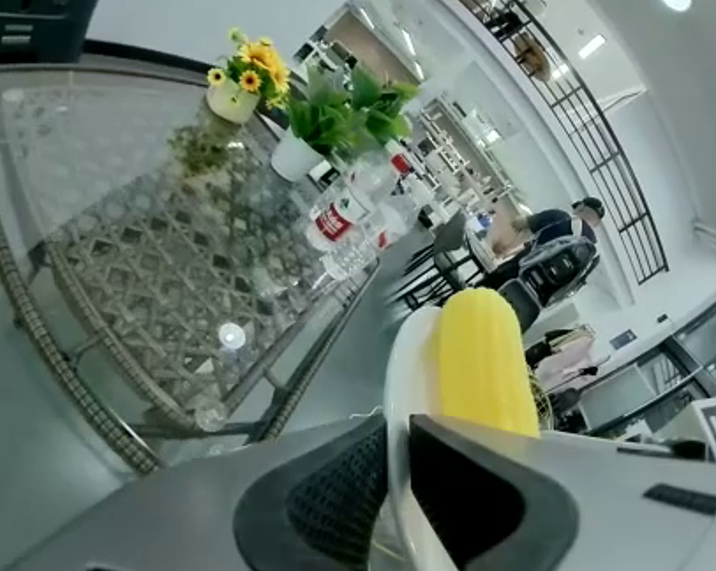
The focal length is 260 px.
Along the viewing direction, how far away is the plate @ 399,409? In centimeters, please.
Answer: 10.7 centimeters
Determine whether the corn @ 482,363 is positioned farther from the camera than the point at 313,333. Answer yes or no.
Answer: no
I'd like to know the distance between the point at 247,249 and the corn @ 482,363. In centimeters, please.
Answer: 36.5 centimeters
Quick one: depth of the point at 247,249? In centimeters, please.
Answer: 39.1 centimeters
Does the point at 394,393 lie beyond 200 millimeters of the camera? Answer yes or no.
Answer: no
